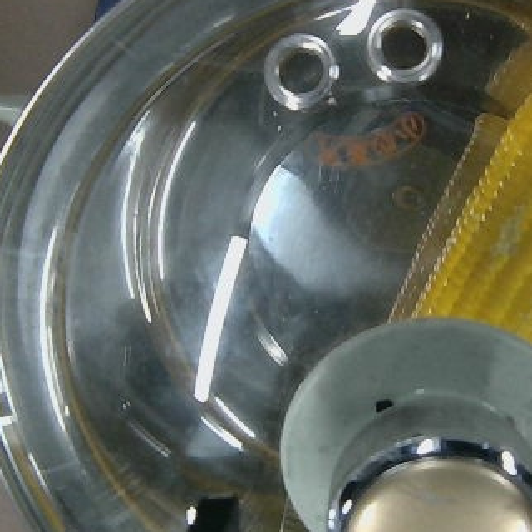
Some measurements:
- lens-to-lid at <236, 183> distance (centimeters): 27.9
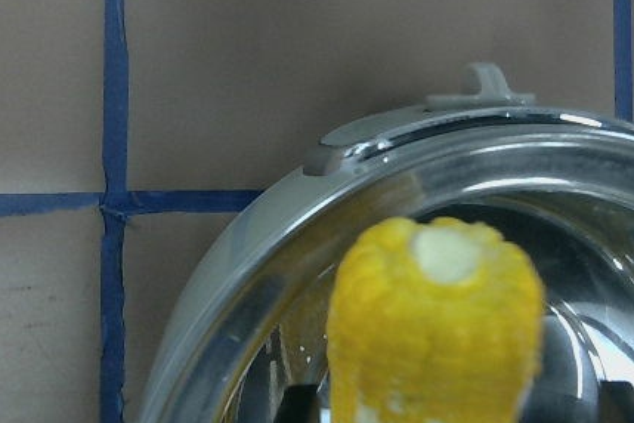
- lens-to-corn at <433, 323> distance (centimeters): 17.1
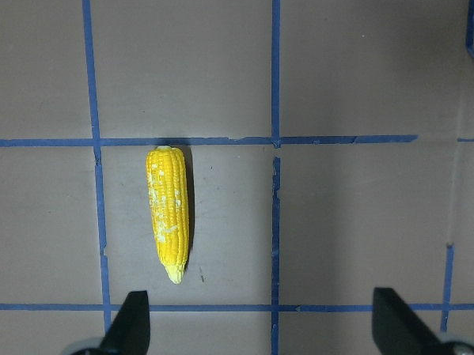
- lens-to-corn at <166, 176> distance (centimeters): 44.1
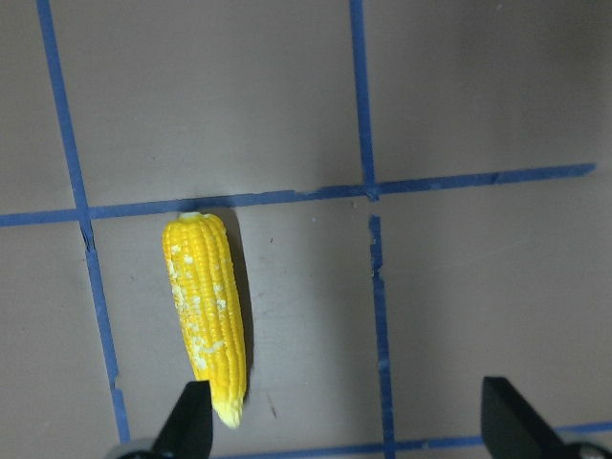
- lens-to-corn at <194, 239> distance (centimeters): 32.1
